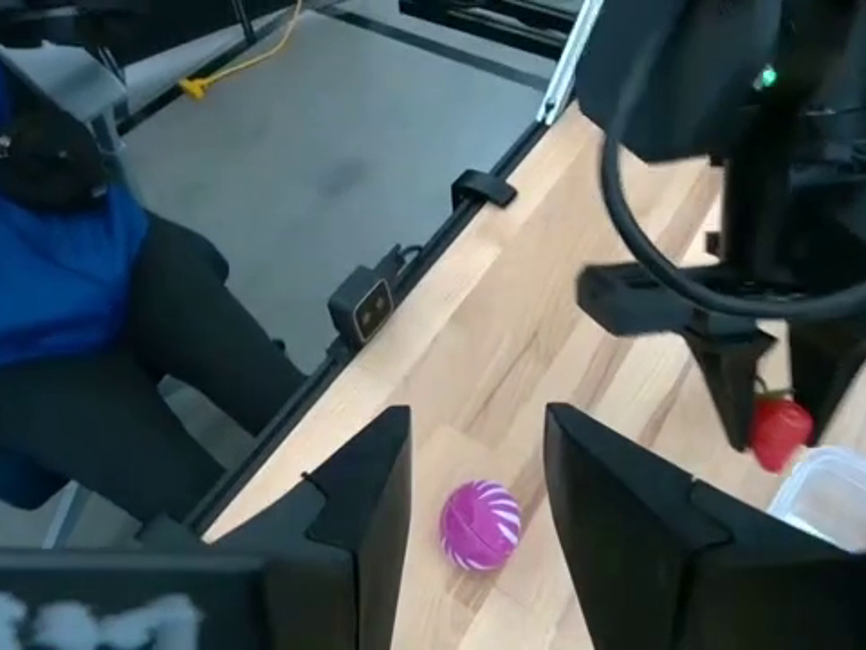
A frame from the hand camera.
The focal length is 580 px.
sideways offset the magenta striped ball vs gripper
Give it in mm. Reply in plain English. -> For the fingers to line up with the magenta striped ball, the hand should shift 30 mm right.
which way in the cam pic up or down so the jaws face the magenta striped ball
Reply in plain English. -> Going by the hand-eye camera, the hand must shift toward the magenta striped ball down.
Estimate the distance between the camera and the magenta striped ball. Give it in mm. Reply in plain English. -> The camera is separated from the magenta striped ball by 362 mm.
